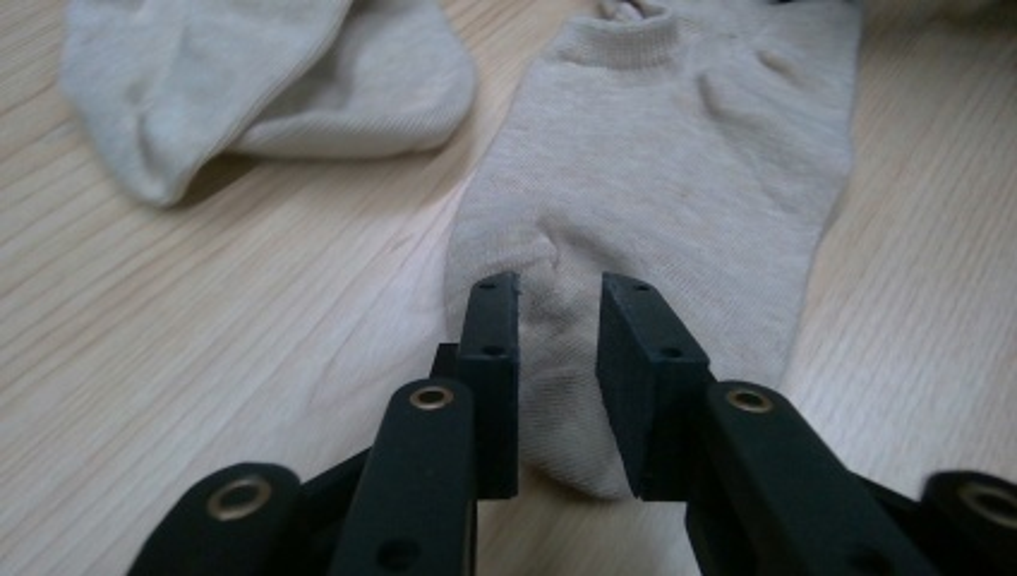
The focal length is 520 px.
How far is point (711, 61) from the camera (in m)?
0.141
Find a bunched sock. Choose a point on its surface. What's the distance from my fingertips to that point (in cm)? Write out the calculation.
Where the fingertips would meet: pixel (553, 323), depth ~ 11.4 cm
Bunched sock: pixel (265, 85), depth ~ 12.3 cm
Forward = object depth - fingertip depth = 12.3 - 11.4 = 0.9 cm
Right of the fingertips ~ -6.8 cm
Down from the fingertips ~ -5.6 cm
Total distance = sqrt(forward**2 + right**2 + down**2) = sqrt(0.9**2 + (-6.8)**2 + (-5.6)**2) = 8.9 cm
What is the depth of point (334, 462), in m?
0.106
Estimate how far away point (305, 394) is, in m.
0.112
